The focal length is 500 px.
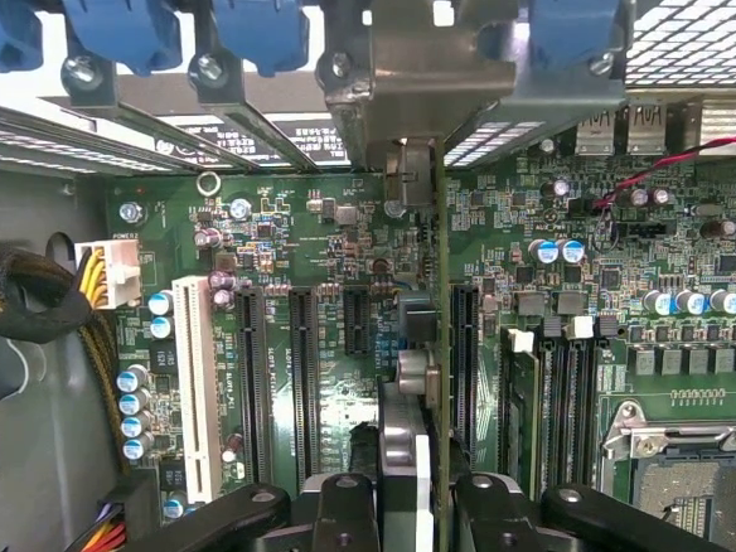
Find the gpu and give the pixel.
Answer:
(442, 354)

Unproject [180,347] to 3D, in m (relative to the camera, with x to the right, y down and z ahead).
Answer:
(-0.068, 0.026, 0.181)

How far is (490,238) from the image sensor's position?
7.40 inches

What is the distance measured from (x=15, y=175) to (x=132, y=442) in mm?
103

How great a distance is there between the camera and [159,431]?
0.196 metres

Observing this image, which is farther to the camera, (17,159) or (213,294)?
(213,294)

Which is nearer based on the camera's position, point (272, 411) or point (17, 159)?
point (17, 159)

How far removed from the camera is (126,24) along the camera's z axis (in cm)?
6.6

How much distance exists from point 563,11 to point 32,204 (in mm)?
163

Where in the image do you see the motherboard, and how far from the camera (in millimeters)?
[327,344], 193 millimeters

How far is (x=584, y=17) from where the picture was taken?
2.56 inches

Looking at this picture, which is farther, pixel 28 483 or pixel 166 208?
pixel 166 208

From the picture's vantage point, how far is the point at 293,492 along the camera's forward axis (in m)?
0.198

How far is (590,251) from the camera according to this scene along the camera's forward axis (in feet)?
0.617

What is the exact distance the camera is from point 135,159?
14.5 cm

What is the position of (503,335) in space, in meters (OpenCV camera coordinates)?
(0.052, 0.023, 0.190)

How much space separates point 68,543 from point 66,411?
1.82 inches

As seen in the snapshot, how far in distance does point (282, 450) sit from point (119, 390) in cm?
6.8

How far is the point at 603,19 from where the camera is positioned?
0.213 ft
